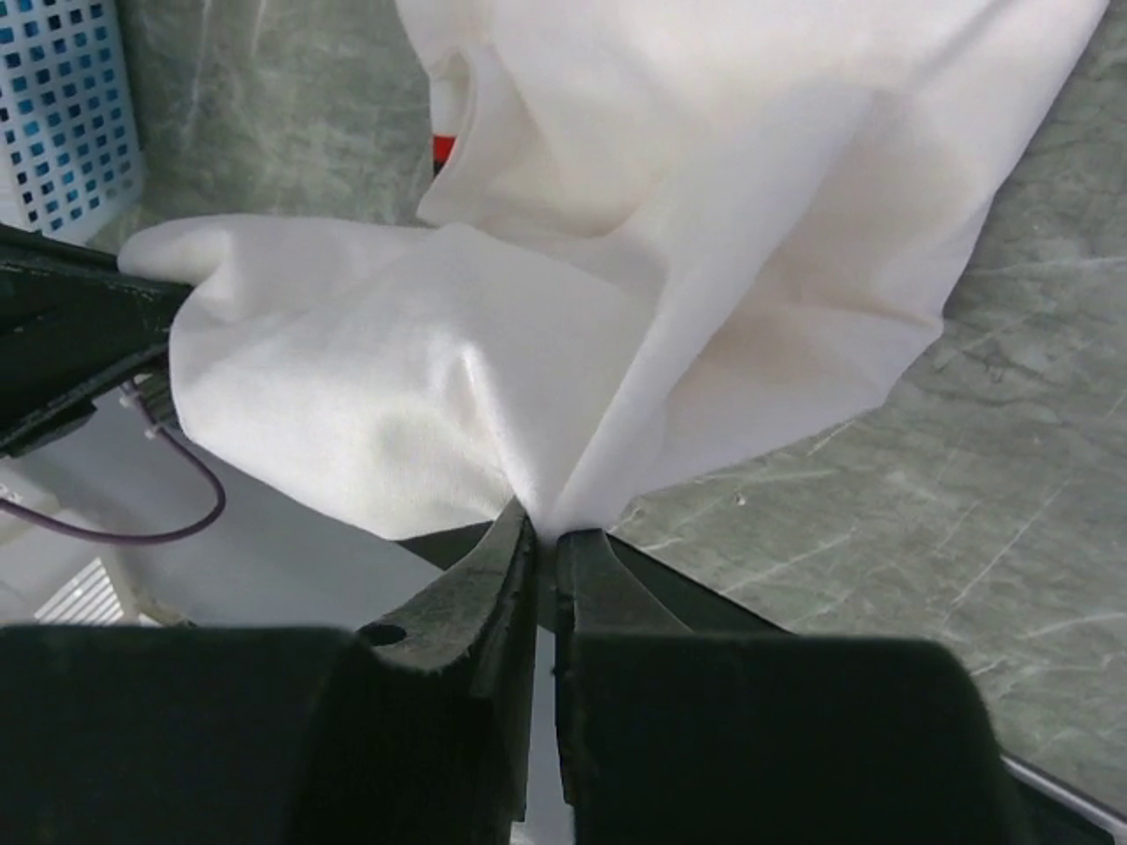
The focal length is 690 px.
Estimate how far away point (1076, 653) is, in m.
0.33
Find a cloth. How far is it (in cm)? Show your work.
Pixel: (707, 212)
Endpoints: (122, 269), (962, 269)
Size in pixels = 962 - 122 = 840 px
Real size ≈ 27.9 cm
Distance from the camera = focal length · real size / size in pixels = 690 · 27.9 / 840 = 22.9 cm
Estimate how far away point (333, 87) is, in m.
0.33
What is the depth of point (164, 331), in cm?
21.2
